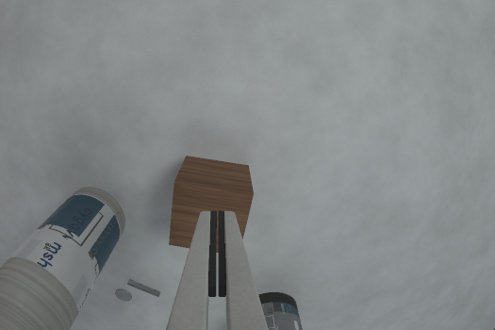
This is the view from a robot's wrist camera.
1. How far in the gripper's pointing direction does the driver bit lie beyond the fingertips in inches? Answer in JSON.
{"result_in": 3.9}
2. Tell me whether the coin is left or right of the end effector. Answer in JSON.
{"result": "left"}
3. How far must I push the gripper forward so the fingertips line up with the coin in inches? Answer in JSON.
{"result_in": 4.0}
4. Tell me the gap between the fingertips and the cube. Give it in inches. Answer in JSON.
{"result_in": 2.6}
